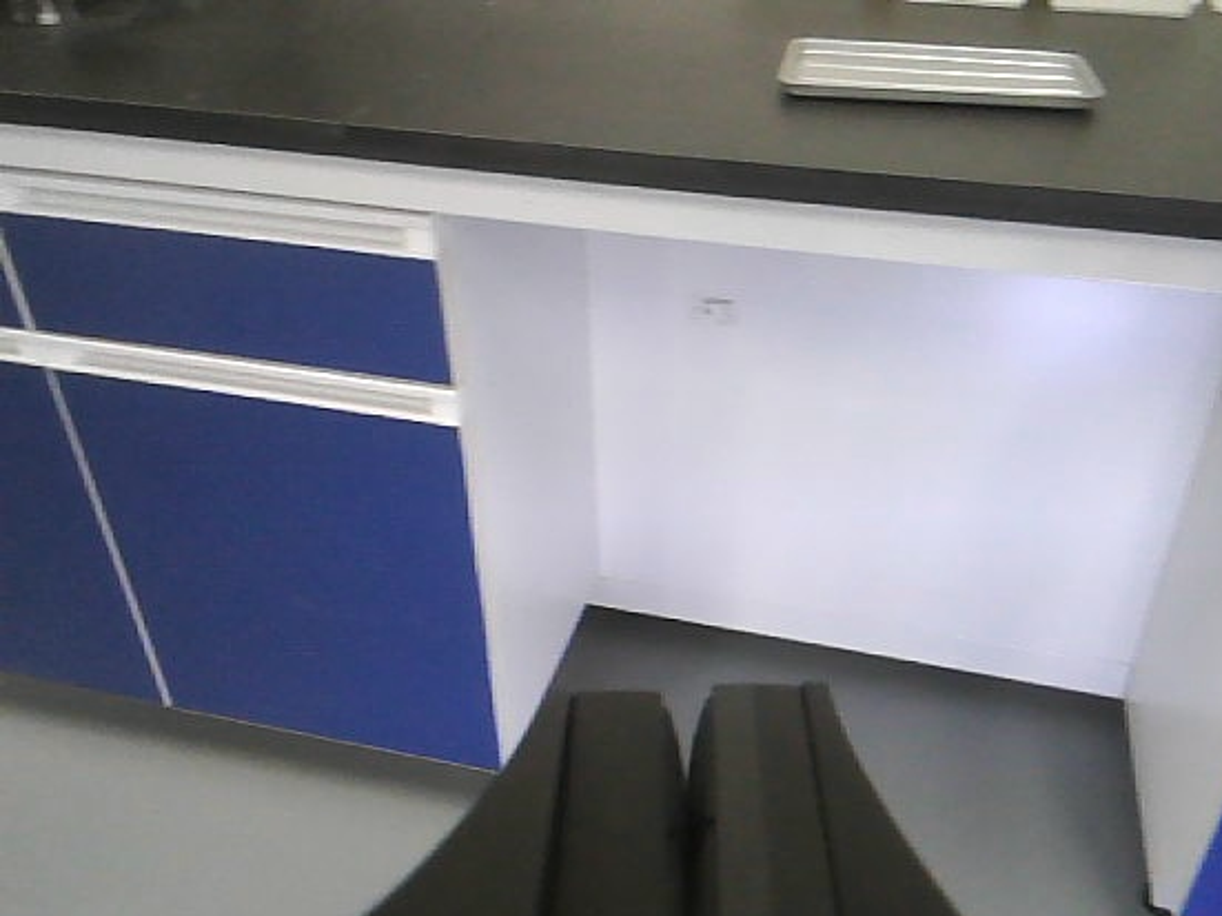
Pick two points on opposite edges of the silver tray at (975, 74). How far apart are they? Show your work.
Actual size ≈ 23.9 cm
Opposite edges: (782, 65), (1098, 81)
Size in the image = √((1098 - 782)² + (81 - 65)²) = 316 px
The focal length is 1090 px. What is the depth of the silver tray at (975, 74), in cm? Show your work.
Depth = focal length × actual size / size in the image = 1090 × 23.9 / 316 = 82.4 cm
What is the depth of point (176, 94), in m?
0.801
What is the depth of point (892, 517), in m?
1.265
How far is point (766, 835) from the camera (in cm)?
8.9
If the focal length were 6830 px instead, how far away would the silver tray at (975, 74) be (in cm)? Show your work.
Depth = focal length × actual size / size in the image = 6830 × 23.9 / 316 = 516.6 cm
